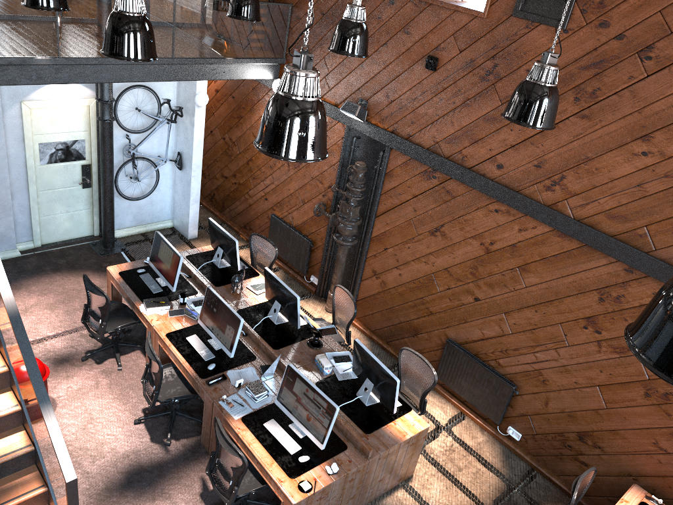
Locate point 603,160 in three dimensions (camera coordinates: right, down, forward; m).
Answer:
(2.49, -0.86, 5.43)

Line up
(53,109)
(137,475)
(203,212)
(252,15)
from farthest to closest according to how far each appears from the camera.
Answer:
(203,212)
(53,109)
(252,15)
(137,475)

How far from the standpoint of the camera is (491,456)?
6.76 metres

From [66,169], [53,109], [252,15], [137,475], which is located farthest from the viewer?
[66,169]

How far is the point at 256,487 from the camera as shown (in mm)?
5266

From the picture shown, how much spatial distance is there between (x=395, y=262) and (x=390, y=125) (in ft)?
5.84

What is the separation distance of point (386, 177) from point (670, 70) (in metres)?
3.44

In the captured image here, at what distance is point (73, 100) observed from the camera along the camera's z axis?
822cm

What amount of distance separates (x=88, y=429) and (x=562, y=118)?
5.74 m

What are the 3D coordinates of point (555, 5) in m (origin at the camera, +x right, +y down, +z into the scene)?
(2.05, -2.32, 5.47)

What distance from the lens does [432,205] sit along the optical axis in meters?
7.05

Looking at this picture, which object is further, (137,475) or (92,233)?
(92,233)

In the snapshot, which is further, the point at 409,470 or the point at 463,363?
the point at 463,363

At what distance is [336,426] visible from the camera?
575 centimetres

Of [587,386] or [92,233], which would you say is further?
[92,233]

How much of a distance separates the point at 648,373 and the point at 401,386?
100 inches

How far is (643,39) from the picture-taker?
16.3ft

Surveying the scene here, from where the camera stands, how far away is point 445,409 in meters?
7.32

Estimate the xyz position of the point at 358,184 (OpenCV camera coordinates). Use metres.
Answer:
(0.29, -0.90, 7.74)

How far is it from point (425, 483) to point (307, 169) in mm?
4621

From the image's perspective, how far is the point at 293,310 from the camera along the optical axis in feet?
22.1

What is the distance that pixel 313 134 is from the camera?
130 inches

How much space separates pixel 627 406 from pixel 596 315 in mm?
940
